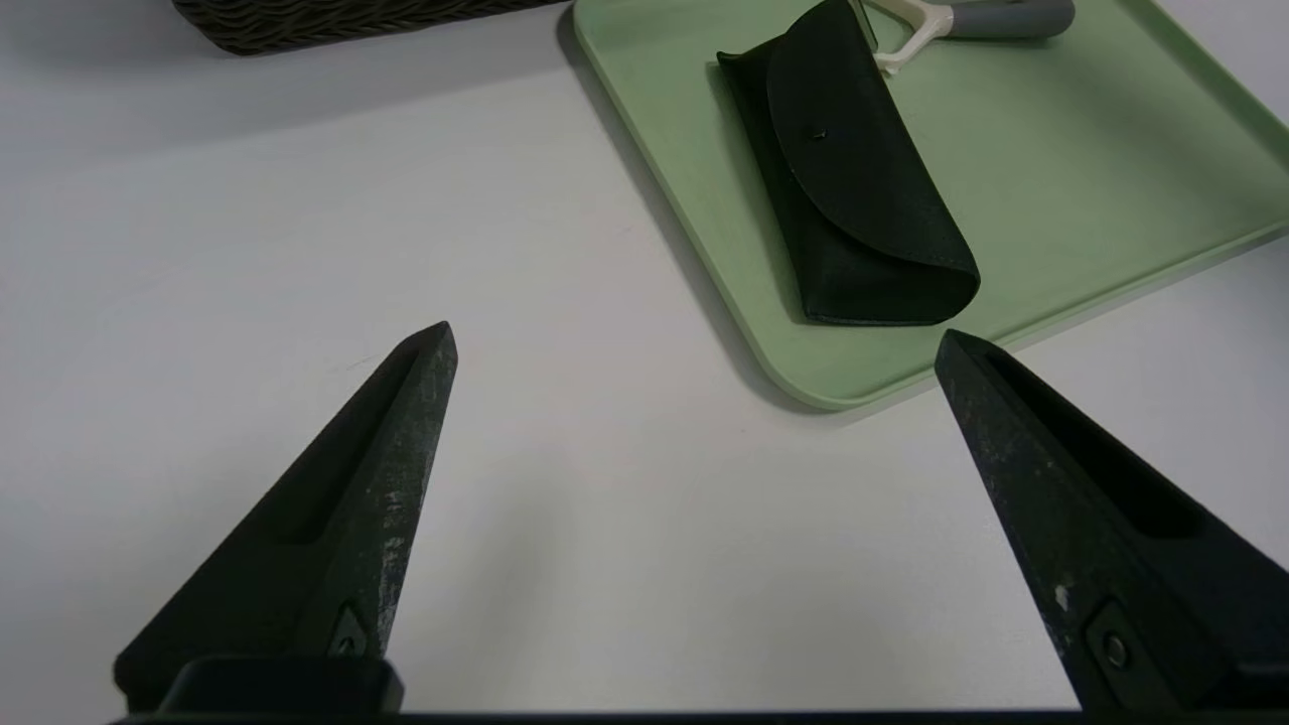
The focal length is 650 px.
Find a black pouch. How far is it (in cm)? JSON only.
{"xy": [883, 265], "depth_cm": 26.7}
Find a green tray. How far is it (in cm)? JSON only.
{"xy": [1103, 149], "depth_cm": 36.5}
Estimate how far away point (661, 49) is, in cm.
34.7
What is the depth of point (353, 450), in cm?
8.7
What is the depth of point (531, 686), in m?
0.211
